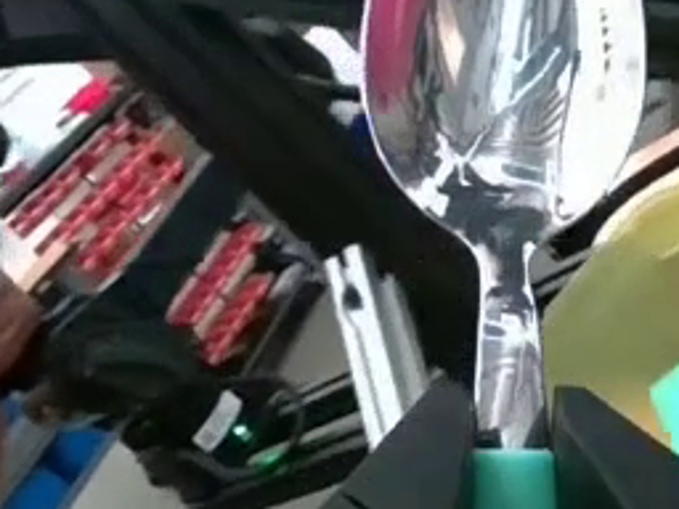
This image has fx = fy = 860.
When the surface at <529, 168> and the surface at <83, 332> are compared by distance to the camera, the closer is the surface at <529, 168>.
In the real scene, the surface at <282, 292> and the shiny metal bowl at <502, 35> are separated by 3.027 m, point to point.
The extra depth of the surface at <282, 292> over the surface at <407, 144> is 3.014 m.
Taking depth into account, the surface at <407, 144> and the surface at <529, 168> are 0.016 m apart.
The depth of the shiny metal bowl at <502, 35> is 0.114 m.
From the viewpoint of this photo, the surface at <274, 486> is 0.474 m away.
